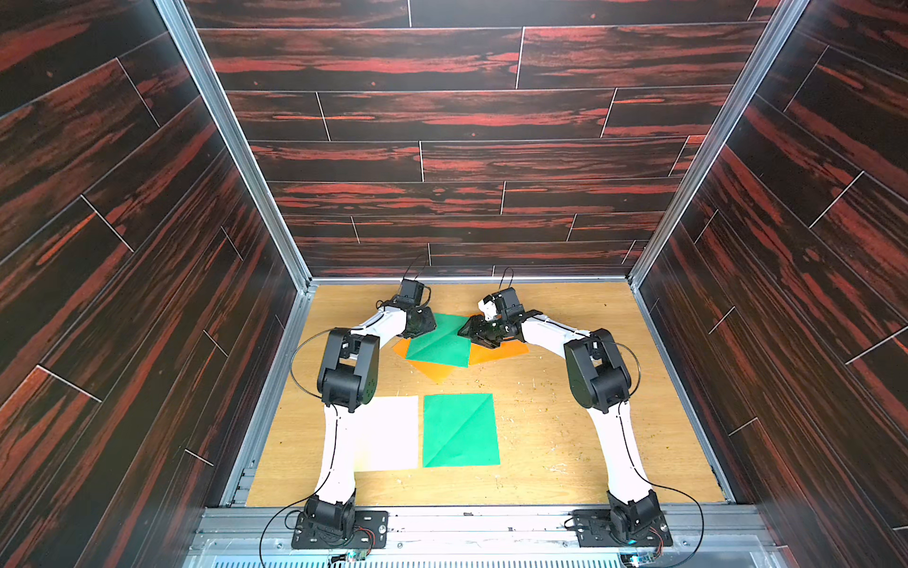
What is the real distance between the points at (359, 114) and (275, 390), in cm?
76.5
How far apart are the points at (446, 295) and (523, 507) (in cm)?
67.0
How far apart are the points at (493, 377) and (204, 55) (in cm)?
101.1
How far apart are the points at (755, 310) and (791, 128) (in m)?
0.37
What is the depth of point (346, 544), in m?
0.72
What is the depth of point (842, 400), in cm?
59.8
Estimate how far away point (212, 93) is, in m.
0.77
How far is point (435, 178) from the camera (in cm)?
95.1
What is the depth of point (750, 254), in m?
0.78
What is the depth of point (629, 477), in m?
0.64
